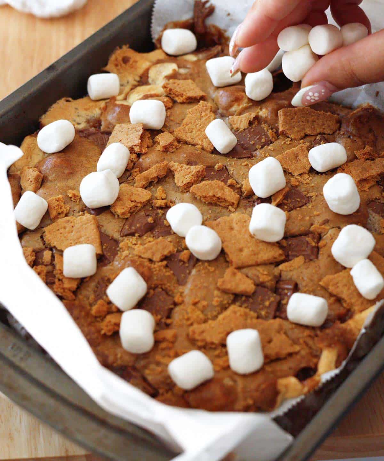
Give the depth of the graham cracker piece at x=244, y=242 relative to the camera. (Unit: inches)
about 10.0 inches
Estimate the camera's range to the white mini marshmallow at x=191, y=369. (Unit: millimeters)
about 225 millimeters
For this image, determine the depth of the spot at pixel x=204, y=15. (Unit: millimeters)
about 326 millimeters
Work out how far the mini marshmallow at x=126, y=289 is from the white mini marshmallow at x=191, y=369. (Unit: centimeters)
about 3.4 centimeters
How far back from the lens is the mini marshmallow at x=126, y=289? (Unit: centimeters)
about 23.9 centimeters
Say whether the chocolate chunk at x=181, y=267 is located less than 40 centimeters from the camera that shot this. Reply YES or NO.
YES
